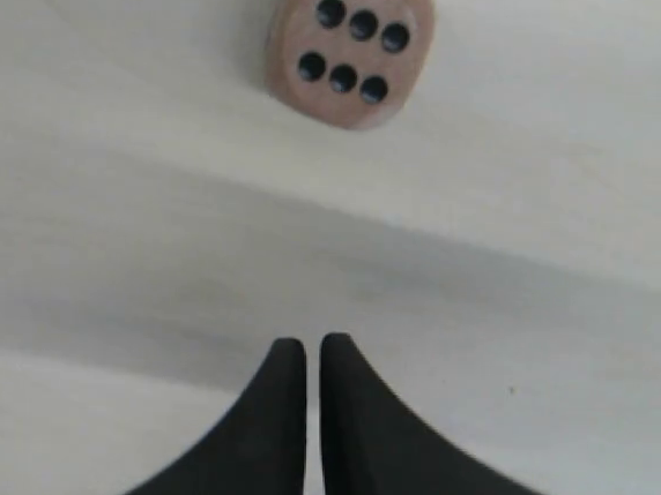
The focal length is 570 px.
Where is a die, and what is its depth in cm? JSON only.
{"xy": [346, 52], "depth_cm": 10.6}
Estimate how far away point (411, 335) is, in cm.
16.7
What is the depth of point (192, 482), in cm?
6.5
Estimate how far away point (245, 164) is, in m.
0.142
